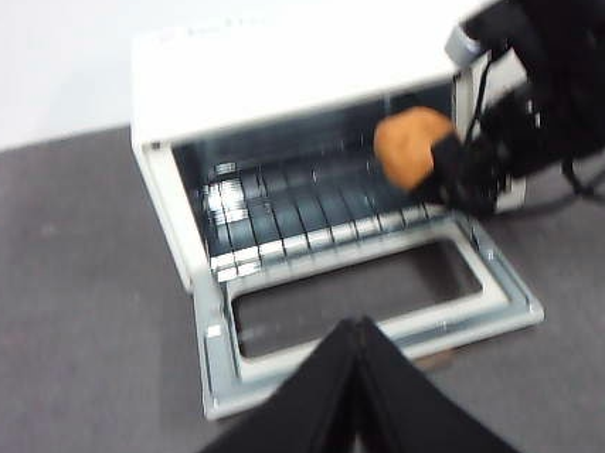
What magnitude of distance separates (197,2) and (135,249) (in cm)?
35.5

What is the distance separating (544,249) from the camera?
2.133 feet

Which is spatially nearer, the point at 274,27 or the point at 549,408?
the point at 549,408

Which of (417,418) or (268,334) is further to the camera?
(268,334)

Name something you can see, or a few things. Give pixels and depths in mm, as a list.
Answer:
- cream-white oven [289, 60]: 599 mm
- orange-brown potato [414, 146]: 514 mm

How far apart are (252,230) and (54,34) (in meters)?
0.419

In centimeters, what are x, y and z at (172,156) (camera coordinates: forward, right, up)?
(54.2, -10.7, 5.8)

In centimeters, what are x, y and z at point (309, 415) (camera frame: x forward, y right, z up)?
(9.1, 0.1, -2.6)

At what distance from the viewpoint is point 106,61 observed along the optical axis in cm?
90.1

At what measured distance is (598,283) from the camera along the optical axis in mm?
605

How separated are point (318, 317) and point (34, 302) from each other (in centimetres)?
30.1

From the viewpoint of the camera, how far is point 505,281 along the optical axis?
56.7cm

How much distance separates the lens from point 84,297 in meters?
0.695

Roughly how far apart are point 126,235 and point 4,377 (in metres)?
0.200

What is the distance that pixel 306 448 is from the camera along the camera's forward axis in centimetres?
8.2

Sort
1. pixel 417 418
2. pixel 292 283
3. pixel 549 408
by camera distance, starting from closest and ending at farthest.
pixel 417 418, pixel 549 408, pixel 292 283

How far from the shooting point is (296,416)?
0.296 ft

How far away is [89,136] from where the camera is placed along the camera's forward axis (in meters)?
0.945
